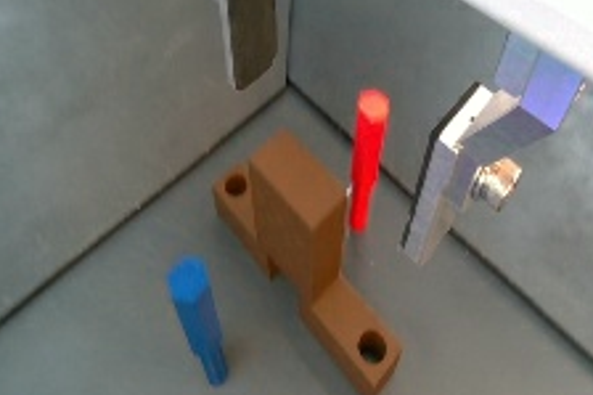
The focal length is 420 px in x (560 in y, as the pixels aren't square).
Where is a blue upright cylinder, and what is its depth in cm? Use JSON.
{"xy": [199, 322], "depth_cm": 23.3}
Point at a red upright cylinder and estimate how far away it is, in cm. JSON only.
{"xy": [369, 157], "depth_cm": 30.6}
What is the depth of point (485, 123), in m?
0.099
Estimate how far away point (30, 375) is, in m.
0.303
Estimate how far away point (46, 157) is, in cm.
32.7
